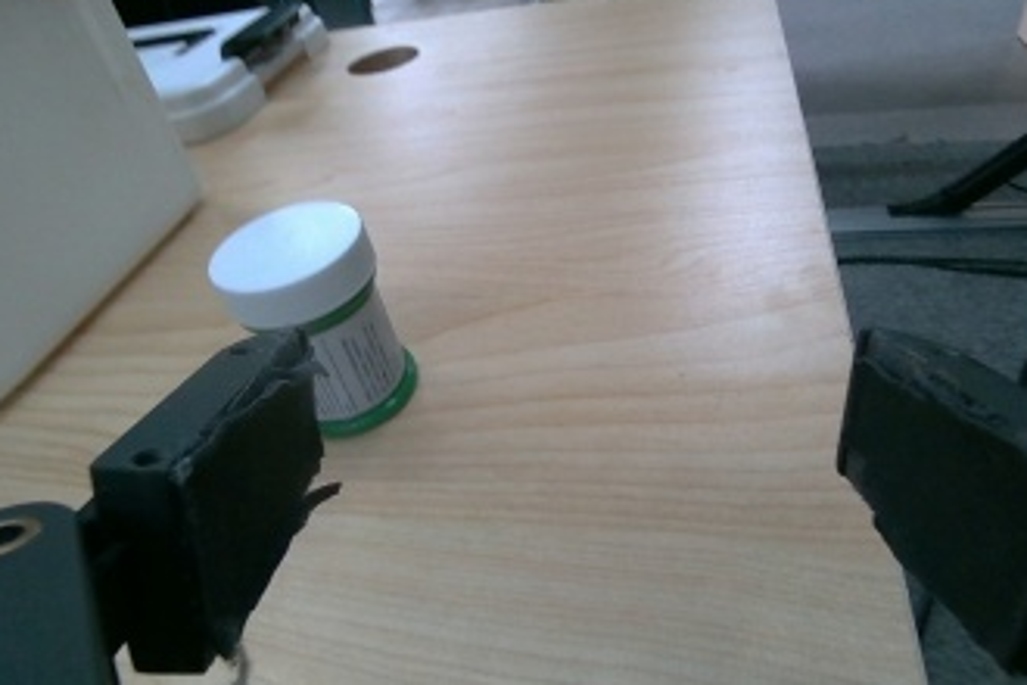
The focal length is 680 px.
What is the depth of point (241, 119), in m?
0.41
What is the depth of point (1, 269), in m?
0.23
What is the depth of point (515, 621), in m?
0.14
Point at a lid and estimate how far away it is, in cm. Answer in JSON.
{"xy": [294, 259], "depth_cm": 16.6}
